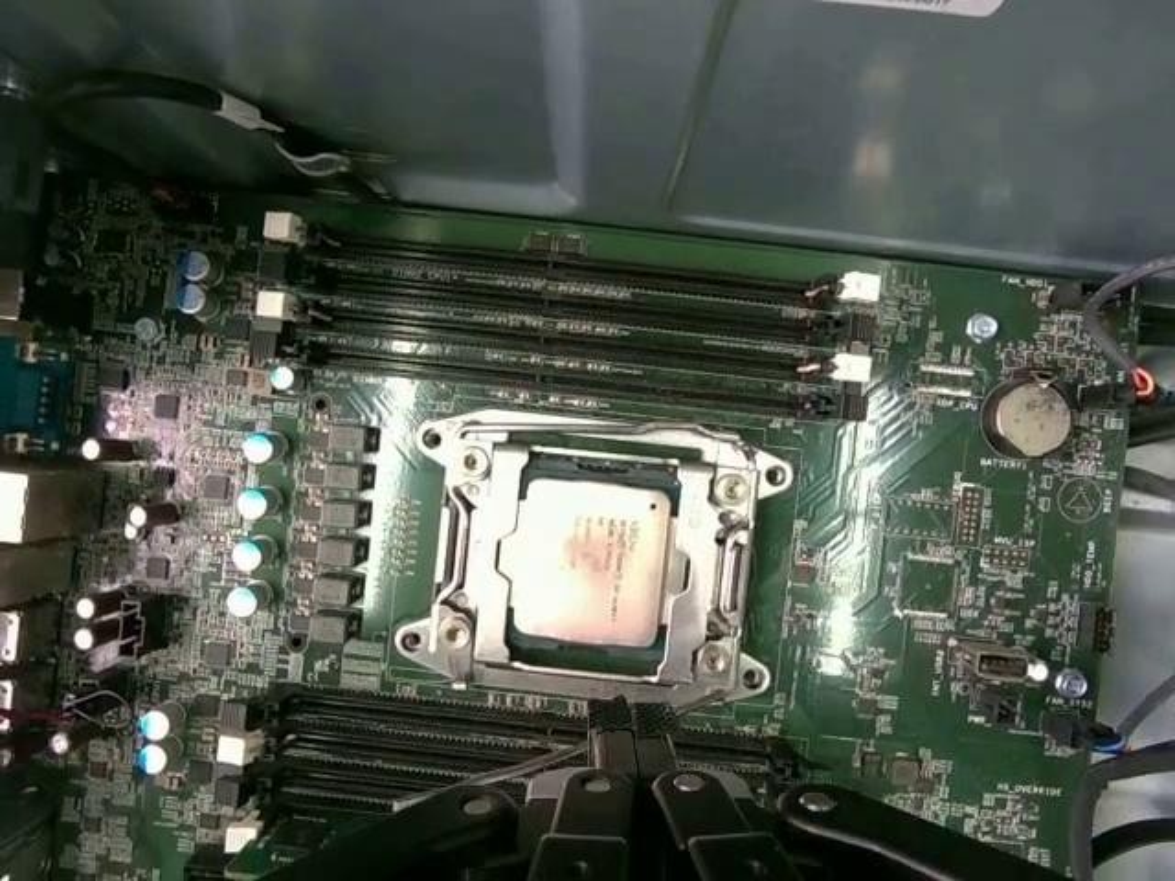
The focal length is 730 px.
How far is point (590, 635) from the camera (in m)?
0.192
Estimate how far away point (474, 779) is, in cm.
19.6
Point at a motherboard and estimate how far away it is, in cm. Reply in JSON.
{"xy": [459, 478], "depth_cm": 19.4}
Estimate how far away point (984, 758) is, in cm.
19.9
